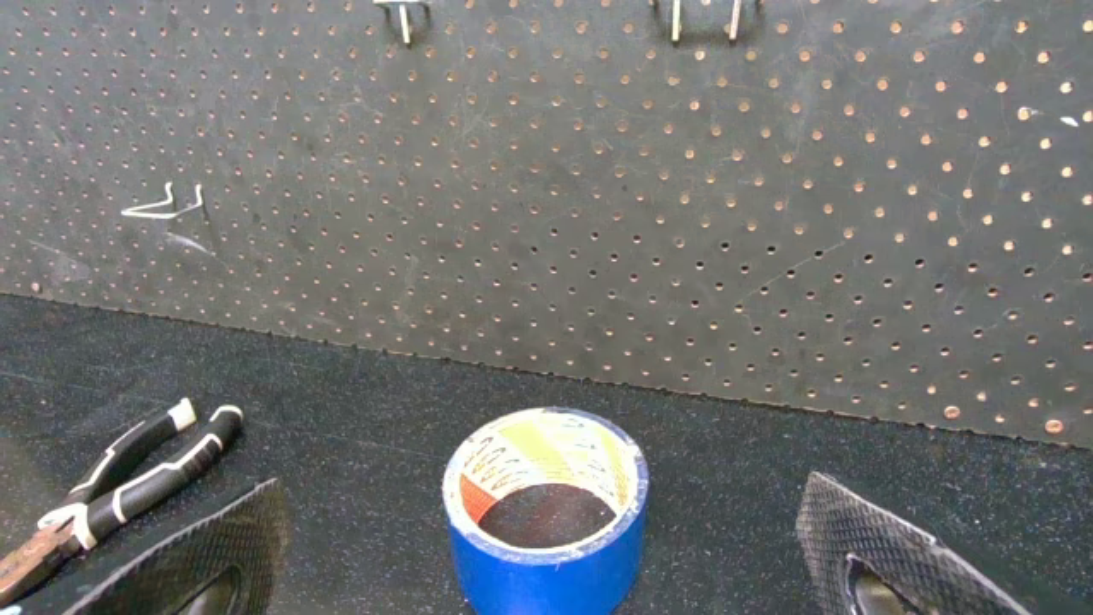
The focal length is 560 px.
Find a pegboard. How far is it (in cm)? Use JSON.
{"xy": [764, 219], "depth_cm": 31.0}
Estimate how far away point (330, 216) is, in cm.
38.9
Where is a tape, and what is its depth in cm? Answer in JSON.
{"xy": [543, 445], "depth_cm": 28.4}
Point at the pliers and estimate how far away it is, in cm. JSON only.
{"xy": [105, 503], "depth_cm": 28.5}
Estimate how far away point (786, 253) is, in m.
0.32
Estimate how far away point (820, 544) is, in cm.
9.1
